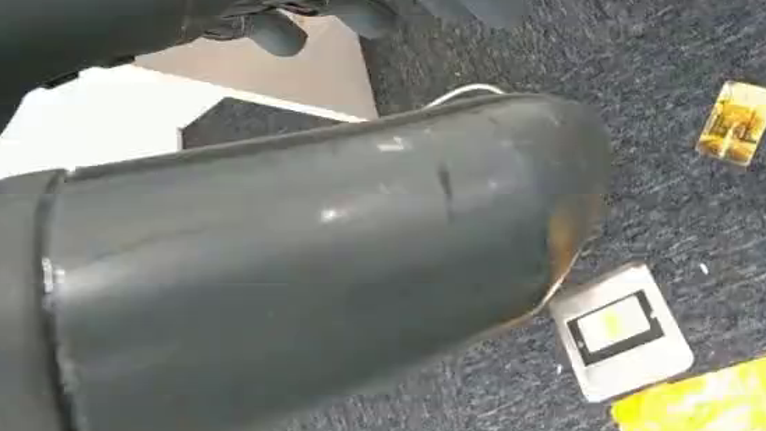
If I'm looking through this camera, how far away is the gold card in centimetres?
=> 61
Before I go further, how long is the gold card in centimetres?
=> 8
